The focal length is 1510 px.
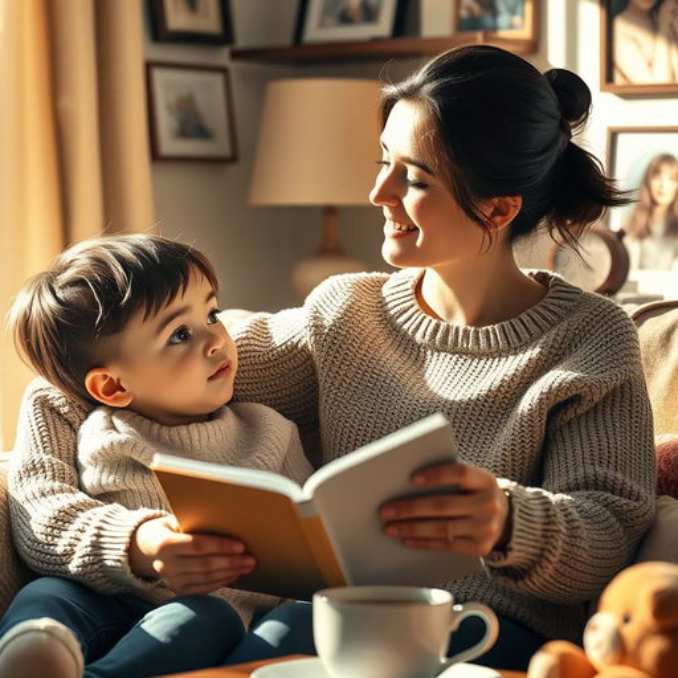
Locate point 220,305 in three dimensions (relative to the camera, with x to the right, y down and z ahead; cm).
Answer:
(-34, -10, 431)

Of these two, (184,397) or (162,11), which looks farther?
(162,11)

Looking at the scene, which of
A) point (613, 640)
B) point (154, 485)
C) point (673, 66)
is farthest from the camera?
point (673, 66)

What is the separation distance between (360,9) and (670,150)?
103cm

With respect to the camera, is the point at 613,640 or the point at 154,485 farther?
the point at 154,485

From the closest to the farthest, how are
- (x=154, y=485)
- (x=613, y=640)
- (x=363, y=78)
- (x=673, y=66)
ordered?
(x=613, y=640), (x=154, y=485), (x=673, y=66), (x=363, y=78)

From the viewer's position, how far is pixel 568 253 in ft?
8.96

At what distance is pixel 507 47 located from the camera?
12.7 ft

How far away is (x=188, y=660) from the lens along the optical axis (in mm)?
1488

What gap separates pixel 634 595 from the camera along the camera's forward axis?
42.8 inches

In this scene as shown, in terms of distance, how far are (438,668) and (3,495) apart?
2.62 feet

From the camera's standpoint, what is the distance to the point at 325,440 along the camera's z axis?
6.31 feet

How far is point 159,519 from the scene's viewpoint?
1.60 meters

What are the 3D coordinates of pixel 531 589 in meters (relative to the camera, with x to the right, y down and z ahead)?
(0.20, 0.26, 1.56)

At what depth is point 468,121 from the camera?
1.80 metres

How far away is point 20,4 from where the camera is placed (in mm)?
3589

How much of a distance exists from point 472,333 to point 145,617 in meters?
0.55

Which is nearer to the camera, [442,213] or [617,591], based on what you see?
[617,591]

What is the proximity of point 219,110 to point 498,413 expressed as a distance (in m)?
2.63

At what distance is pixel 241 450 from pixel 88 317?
247 millimetres

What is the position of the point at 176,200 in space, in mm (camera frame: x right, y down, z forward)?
(-452, -385, 4205)

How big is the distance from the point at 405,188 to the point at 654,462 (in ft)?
1.44

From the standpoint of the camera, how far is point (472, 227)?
6.02 feet
